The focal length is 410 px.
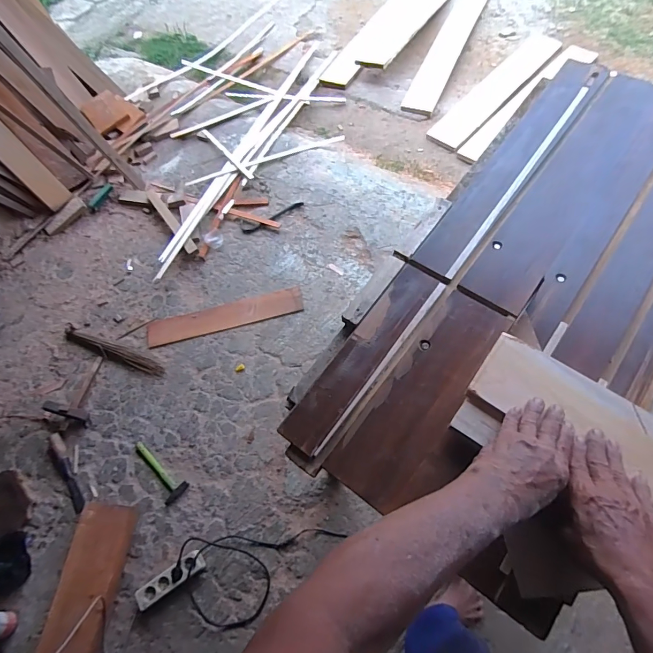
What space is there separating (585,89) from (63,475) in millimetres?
1799

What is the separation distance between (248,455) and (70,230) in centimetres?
137.6

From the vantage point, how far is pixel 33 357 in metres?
1.558

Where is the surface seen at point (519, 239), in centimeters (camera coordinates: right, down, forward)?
(32.4, -14.6, 68.0)

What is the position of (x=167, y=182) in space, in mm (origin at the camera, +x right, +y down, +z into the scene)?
(-755, -686, 1929)

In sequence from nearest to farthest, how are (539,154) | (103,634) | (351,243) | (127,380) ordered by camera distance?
(539,154) → (103,634) → (127,380) → (351,243)

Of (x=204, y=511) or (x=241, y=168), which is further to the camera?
(x=241, y=168)

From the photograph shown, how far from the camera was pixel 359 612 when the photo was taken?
10.55 inches

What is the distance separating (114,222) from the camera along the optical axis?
1.888m

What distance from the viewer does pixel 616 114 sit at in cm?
77.5

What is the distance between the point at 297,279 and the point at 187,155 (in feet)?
3.157

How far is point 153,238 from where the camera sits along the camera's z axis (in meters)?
1.769

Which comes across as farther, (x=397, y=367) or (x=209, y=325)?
(x=209, y=325)

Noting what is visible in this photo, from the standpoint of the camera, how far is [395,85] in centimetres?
222.9

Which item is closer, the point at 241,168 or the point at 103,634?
the point at 103,634

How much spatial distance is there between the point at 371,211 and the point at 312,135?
25.86 inches

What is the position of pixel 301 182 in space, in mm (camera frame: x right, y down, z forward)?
(-117, -662, 1861)

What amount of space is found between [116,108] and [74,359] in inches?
51.26

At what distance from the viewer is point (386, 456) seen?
538 mm

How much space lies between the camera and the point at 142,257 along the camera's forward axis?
69.00 inches

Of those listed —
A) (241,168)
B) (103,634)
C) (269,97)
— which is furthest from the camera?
(269,97)

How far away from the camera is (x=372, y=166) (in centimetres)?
192.5

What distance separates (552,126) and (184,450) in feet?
4.492
